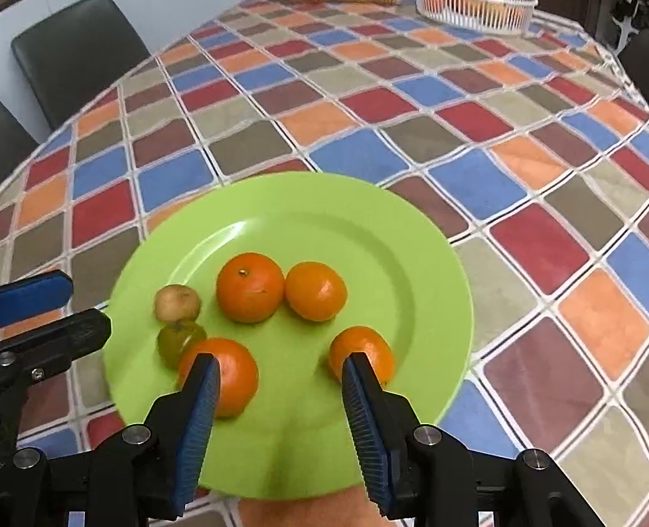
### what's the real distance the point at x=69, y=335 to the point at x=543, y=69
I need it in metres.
0.633

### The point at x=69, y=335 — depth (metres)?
0.114

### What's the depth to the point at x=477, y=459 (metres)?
0.076

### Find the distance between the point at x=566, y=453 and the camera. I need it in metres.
0.162

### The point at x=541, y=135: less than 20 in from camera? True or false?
True

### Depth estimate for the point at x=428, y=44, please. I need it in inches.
19.8

